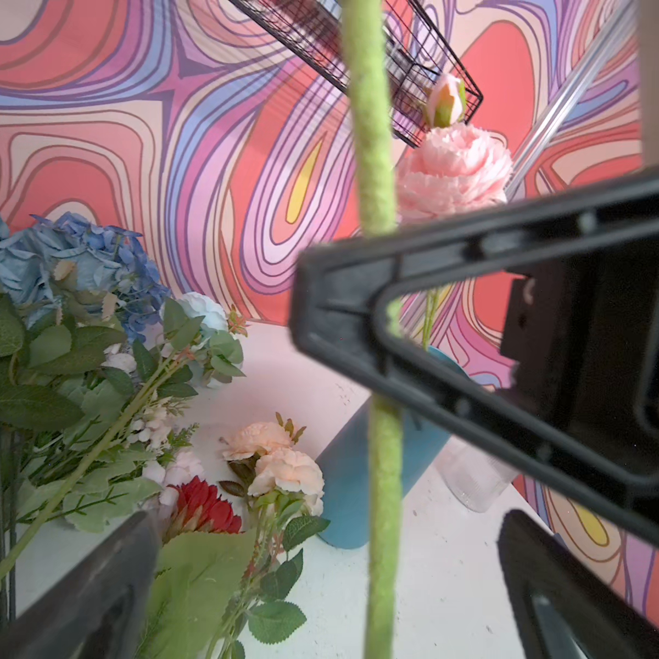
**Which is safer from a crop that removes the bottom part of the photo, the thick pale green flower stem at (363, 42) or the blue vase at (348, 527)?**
the thick pale green flower stem

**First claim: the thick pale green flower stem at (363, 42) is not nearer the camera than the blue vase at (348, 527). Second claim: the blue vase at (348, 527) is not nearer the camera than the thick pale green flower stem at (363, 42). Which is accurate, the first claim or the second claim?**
the second claim

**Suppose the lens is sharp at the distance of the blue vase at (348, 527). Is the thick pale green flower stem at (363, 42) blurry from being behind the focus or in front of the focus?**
in front of the focus

